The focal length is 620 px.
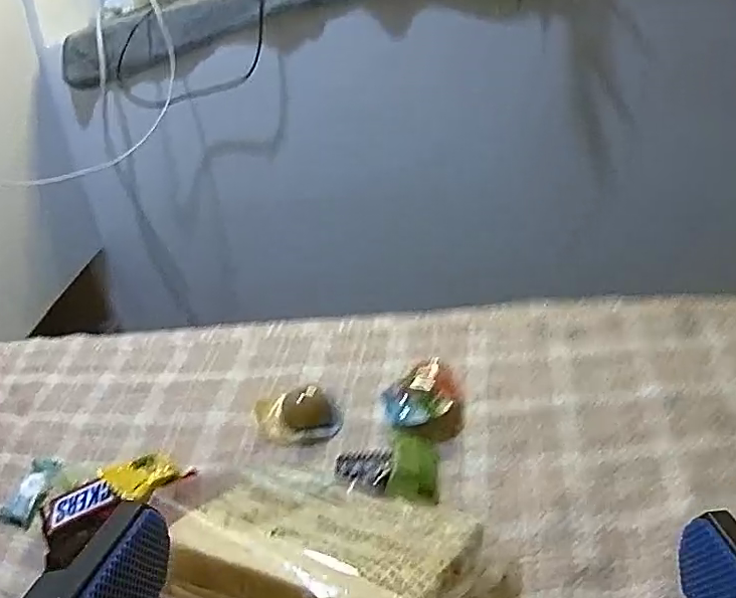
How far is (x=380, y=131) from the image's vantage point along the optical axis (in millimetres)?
734

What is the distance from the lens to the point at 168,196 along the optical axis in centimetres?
83.2

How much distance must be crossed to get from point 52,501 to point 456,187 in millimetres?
601

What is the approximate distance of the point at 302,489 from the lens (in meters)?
0.228

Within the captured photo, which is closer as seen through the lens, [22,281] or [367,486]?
[367,486]

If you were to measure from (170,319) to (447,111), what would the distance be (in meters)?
0.539

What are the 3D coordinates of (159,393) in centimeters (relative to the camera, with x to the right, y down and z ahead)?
(-13.1, 5.7, 36.9)

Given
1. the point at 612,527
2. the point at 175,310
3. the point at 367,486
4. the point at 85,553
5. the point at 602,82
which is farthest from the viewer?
the point at 175,310

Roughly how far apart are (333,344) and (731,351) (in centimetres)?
24.0

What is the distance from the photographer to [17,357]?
0.432 meters

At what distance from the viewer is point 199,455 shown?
0.319 m

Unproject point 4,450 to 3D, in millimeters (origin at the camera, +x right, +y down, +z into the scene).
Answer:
(-238, 94, 344)

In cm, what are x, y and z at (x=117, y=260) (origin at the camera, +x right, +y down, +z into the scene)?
(-39.0, -6.2, 90.8)

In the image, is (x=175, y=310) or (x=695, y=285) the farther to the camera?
(x=175, y=310)

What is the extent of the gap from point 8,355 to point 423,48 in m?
0.533

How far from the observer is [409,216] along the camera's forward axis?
791 millimetres

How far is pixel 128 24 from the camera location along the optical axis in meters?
0.689

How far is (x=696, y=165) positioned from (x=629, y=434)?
54.2 centimetres

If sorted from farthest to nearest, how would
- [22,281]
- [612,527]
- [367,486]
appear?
1. [22,281]
2. [367,486]
3. [612,527]

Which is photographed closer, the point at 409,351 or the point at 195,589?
the point at 195,589

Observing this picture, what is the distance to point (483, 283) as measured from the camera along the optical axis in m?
0.827

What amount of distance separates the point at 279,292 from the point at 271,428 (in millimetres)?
578

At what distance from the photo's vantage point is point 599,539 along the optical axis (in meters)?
0.235
